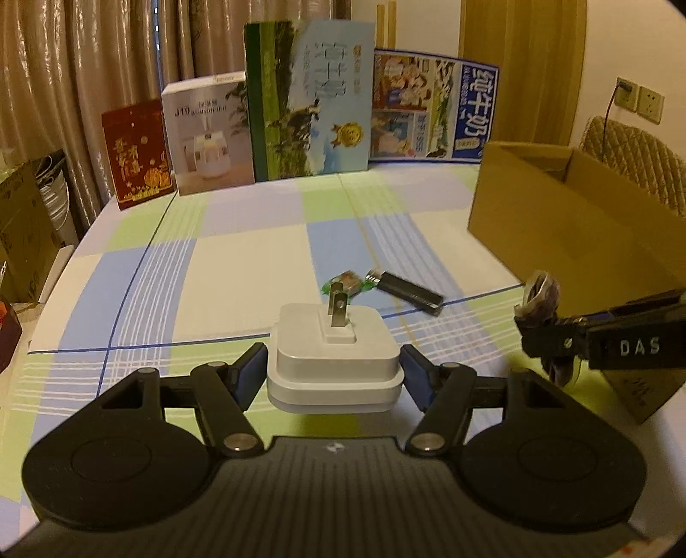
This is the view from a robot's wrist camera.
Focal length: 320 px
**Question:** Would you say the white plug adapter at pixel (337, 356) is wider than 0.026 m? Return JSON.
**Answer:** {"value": true}

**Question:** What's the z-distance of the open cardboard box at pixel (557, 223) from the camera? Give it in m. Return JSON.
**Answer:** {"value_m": 0.260}

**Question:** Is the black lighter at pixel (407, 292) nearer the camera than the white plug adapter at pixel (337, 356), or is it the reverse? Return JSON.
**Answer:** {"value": "white plug adapter"}

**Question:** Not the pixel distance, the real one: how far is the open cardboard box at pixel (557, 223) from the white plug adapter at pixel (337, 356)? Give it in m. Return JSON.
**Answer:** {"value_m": 0.270}

